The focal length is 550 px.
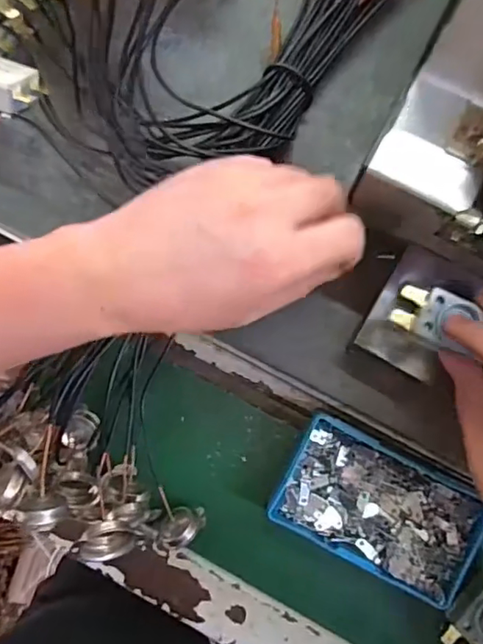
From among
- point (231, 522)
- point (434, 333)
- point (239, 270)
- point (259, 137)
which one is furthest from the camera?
point (231, 522)

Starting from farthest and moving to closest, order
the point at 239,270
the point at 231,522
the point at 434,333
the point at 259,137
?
the point at 231,522 > the point at 259,137 > the point at 434,333 > the point at 239,270

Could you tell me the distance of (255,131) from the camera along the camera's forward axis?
319 millimetres

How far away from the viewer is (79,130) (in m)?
0.344

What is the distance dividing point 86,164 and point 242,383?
17.3cm

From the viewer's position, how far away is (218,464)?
0.361 metres

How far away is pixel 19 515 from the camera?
0.261 meters

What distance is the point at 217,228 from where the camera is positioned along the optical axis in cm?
24.9

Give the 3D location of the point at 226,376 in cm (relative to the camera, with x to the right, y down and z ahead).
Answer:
(-1.1, 3.5, 36.3)

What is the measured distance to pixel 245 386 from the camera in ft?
1.187

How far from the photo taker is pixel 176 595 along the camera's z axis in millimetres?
350

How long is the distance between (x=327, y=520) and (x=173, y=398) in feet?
0.401

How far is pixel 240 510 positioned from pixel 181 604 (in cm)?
6.8

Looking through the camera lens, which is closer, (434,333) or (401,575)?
(434,333)

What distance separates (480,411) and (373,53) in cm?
22.6

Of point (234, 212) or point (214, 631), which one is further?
point (214, 631)

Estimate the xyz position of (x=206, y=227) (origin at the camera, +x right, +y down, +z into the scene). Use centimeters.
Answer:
(-1.6, -4.3, 25.0)

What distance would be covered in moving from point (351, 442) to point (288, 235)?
15.3 cm

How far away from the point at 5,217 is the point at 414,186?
0.253 meters

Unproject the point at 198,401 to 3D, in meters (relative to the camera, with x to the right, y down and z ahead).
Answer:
(-0.029, 0.053, 0.364)

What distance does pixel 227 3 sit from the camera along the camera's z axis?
356 mm

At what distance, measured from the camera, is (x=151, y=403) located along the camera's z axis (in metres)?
0.361

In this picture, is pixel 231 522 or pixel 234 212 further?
pixel 231 522
